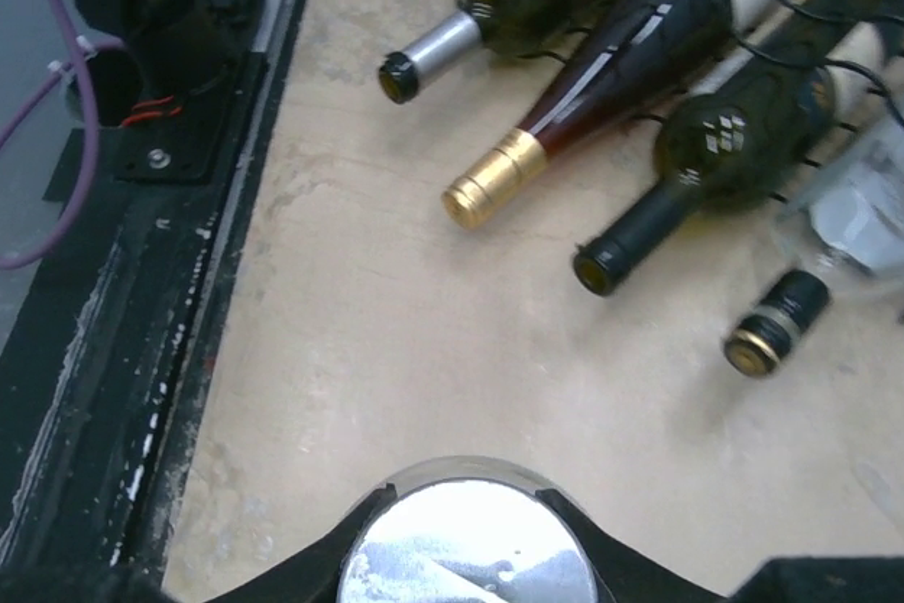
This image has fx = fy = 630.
The black cap at (787, 311) width? Roughly is fine.

1 in

Give an estimate of the overall length of the black cap at (787, 311). Roughly is fine.

2 in

How far back from the lens is the wine bottle at (748, 126)? Roughly is fine.

13 in

